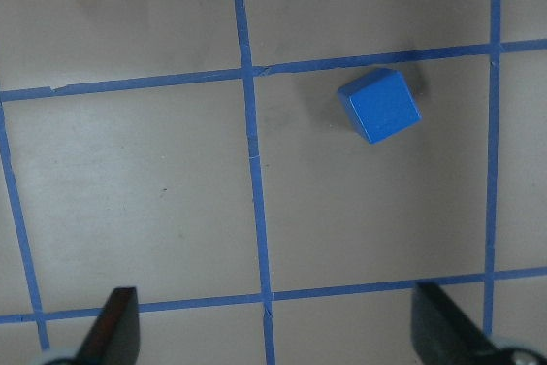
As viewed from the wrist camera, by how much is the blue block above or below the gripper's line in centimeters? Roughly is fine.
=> 6 cm up
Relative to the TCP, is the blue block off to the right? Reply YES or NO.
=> YES
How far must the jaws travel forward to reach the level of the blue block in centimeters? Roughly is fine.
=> 23 cm
